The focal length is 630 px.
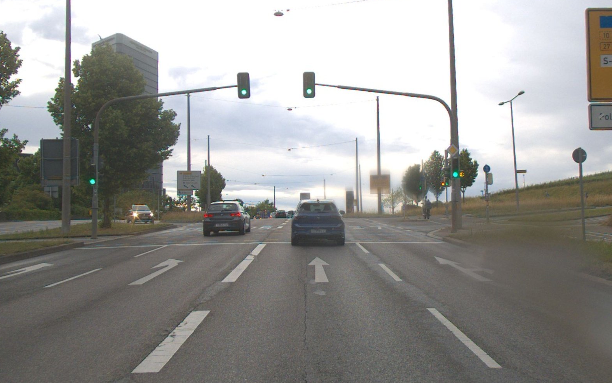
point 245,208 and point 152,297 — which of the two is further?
point 245,208

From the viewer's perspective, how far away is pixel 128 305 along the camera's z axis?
30.2 feet

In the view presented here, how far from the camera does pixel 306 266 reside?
14.1 metres

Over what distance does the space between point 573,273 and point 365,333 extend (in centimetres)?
629

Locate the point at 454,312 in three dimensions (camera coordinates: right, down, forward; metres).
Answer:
(1.98, 1.54, 8.30)

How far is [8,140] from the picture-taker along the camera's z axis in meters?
19.7

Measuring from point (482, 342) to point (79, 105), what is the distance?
30.1 meters

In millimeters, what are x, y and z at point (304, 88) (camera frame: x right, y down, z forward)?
(-79, -4205, 27038)

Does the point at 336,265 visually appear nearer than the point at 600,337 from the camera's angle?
No

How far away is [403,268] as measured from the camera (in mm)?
13536

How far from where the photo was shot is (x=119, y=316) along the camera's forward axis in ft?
27.9

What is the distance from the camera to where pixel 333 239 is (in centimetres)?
1920

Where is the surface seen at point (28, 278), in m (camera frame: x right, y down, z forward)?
(-5.74, 1.72, 13.13)

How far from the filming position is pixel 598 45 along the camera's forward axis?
12.3 metres

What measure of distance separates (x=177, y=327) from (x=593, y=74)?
950cm

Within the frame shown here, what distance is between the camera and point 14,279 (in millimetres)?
13153

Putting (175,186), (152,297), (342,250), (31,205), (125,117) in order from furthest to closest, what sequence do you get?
(31,205) → (175,186) → (125,117) → (342,250) → (152,297)

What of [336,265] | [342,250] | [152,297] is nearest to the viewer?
[152,297]

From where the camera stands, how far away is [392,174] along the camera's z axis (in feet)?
204

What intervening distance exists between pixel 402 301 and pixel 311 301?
53.8 inches

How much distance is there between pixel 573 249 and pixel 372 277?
5886mm

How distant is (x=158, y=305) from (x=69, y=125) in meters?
24.6
